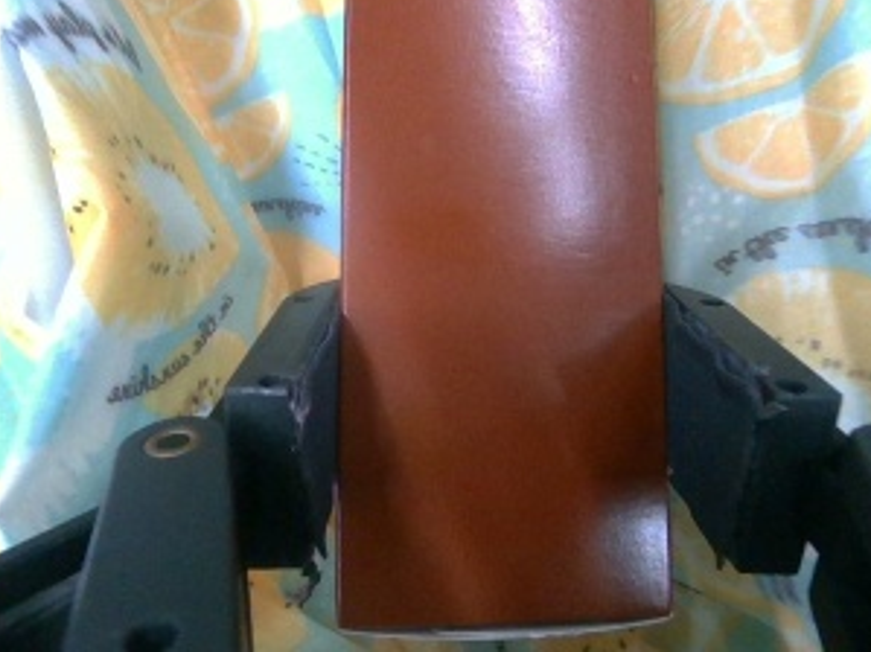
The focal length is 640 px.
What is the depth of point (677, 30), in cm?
13.4
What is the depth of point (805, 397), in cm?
6.7
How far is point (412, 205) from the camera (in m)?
0.09
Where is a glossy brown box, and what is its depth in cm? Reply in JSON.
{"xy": [502, 505], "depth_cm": 8.7}
